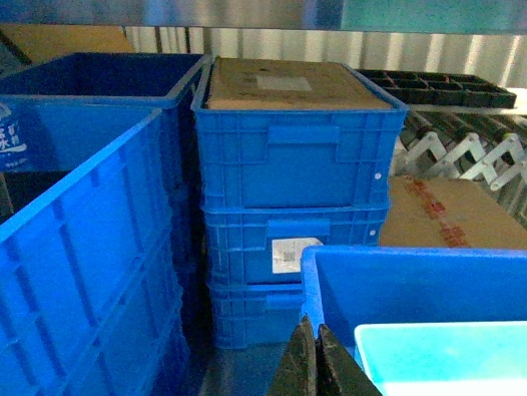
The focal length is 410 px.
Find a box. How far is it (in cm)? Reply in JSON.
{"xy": [243, 84], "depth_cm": 70.2}
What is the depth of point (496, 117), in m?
1.174
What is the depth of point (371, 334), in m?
0.486
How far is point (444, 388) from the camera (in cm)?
53.0
